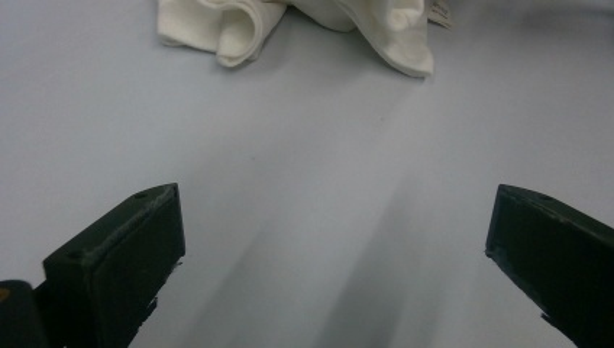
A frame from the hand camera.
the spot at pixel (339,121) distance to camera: 169 mm
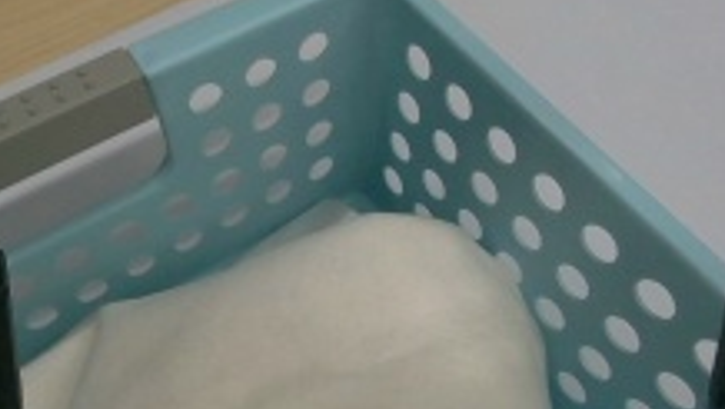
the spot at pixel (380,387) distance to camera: 153 mm
